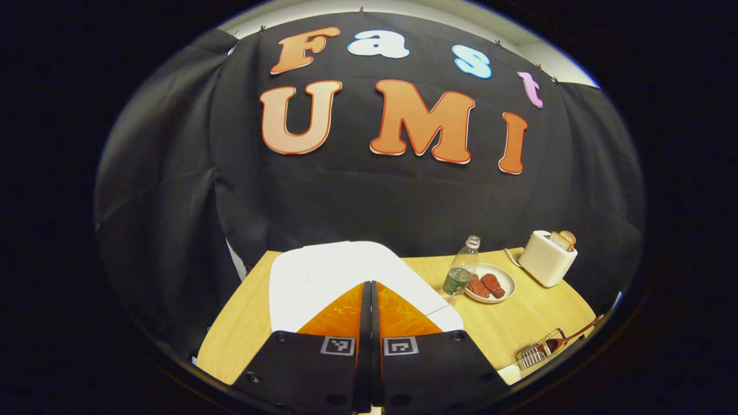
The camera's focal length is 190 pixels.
How far away from the viewer does pixel 289,190 sit?
a. 634 millimeters
b. 1068 millimeters
Answer: a. 634 millimeters
Give me the range from the camera to pixel 245,262.
a. 775 millimeters
b. 106 millimeters
c. 206 millimeters
d. 399 millimeters
Answer: a. 775 millimeters
How far is pixel 285,90 from me, looking through this camera?
a. 480 millimeters
b. 1356 millimeters
c. 806 millimeters
d. 2279 millimeters
Answer: a. 480 millimeters
What's the depth of pixel 436,153 in this frame?
a. 2077 millimeters
b. 556 millimeters
c. 288 millimeters
d. 1075 millimeters
Answer: b. 556 millimeters
Find the distance between pixel 399,110 and the camera.
a. 503 millimeters
b. 236 millimeters
c. 1076 millimeters
Answer: a. 503 millimeters
